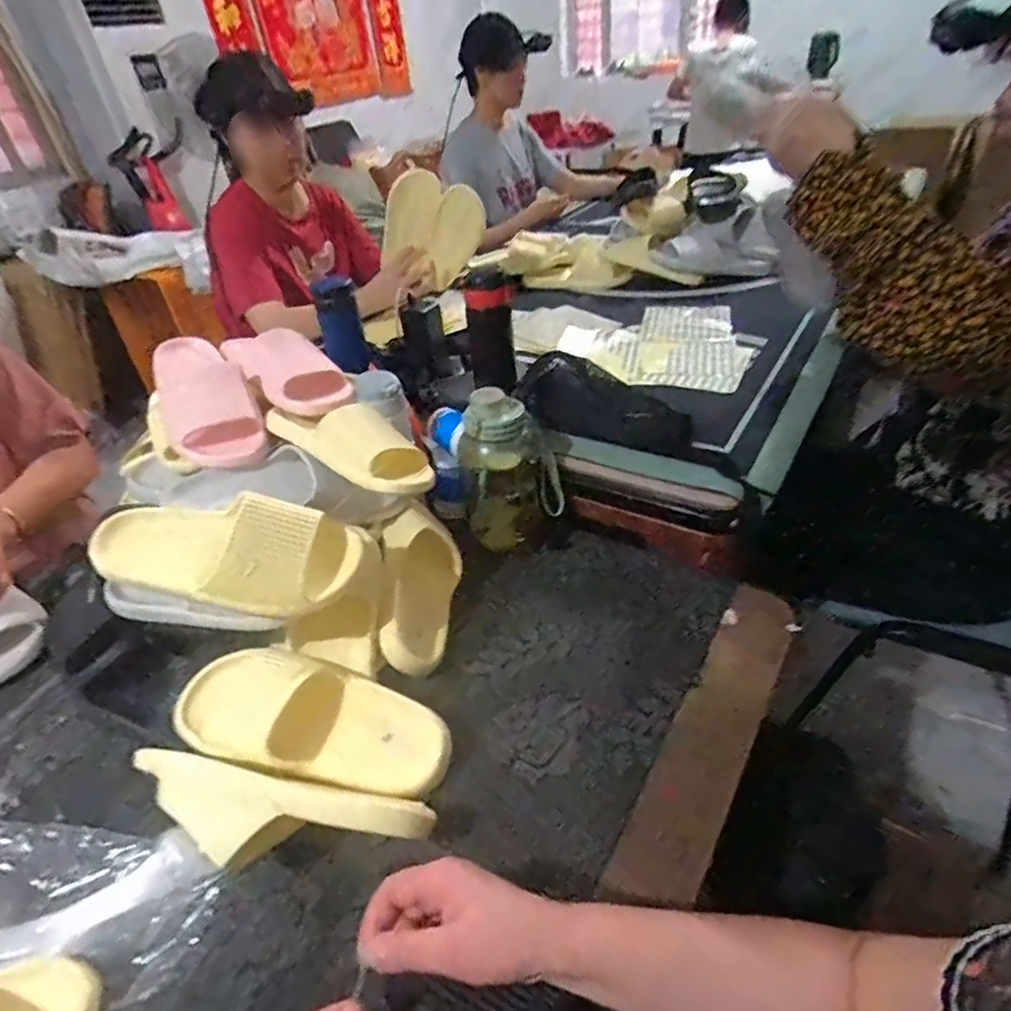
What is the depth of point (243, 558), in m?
0.531
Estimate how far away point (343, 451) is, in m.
0.660
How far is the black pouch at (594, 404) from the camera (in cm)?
83.1
